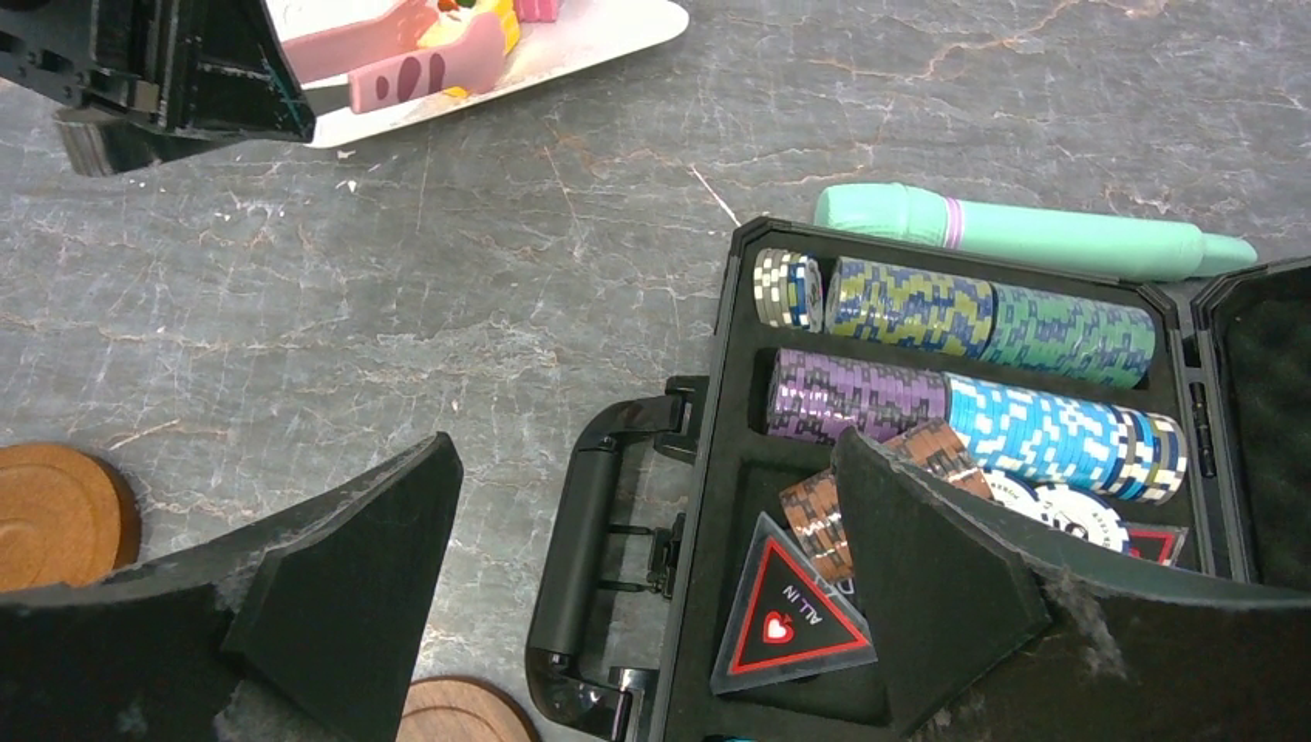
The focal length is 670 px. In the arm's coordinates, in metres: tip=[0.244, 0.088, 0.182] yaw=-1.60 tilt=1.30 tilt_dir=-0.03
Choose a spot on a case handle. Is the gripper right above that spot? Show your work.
Case handle: at (585, 541)
Going straight down, the gripper lands at: (646, 545)
Offset right in the picture ≈ -0.027 m
Offset up in the picture ≈ 0.005 m
Picture right, in the arm's axes = (cos(yaw), sin(yaw)) = (cos(-1.60), sin(-1.60)) = (-0.029, -1.000)
Picture up, in the arm's axes = (-sin(yaw), cos(yaw)) = (1.000, -0.029)
Move = offset right × picture right + offset up × picture up = -0.027 × (-0.029, -1.000) + 0.005 × (1.000, -0.029) = (0.006, 0.027) m
Target = tip + move = (0.244, 0.088) + (0.006, 0.027) = (0.250, 0.115) m
Distance to move = √(0.006² + 0.027²) = 0.028 m
Lined up (within 0.02 m)? 0.028 ≥ 0.02, so no
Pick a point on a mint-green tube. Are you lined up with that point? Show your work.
Mint-green tube: at (1021, 232)
Going straight down, the gripper lands at: (646, 545)
Offset right in the picture ≈ 0.192 m
Offset up in the picture ≈ 0.160 m
Picture right, in the arm's axes = (cos(yaw), sin(yaw)) = (cos(-1.60), sin(-1.60)) = (-0.029, -1.000)
Picture up, in the arm's axes = (-sin(yaw), cos(yaw)) = (1.000, -0.029)
Move = offset right × picture right + offset up × picture up = 0.192 × (-0.029, -1.000) + 0.160 × (1.000, -0.029) = (0.154, -0.197) m
Target = tip + move = (0.244, 0.088) + (0.154, -0.197) = (0.398, -0.109) m
Distance to move = √(0.154² + (-0.197)²) = 0.250 m
Lined up (within 0.02 m)? 0.250 ≥ 0.02, so no
